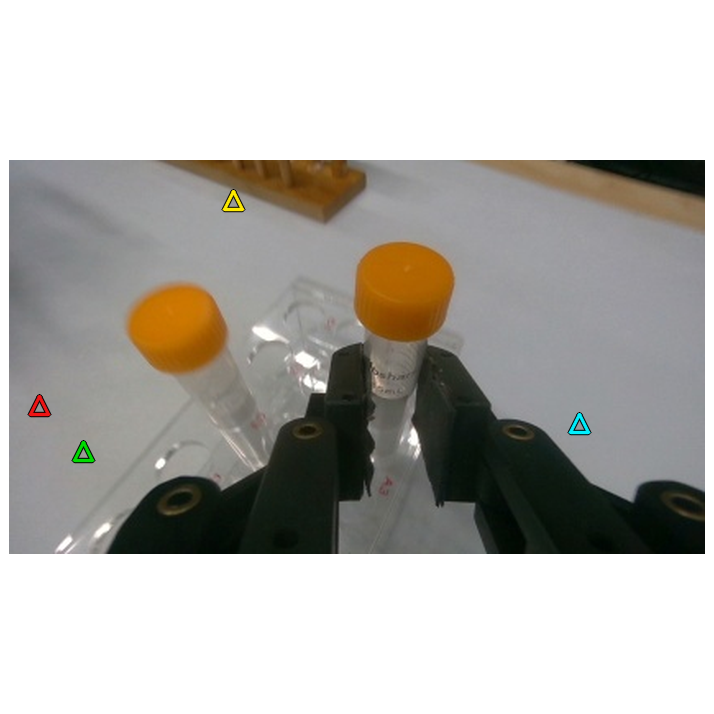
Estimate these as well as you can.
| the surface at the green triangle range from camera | 0.190 m. |
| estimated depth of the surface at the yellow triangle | 0.325 m. |
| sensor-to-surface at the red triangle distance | 0.206 m. |
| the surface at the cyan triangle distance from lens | 0.195 m. |
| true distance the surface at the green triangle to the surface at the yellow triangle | 0.238 m. |
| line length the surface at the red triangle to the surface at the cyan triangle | 0.308 m. |
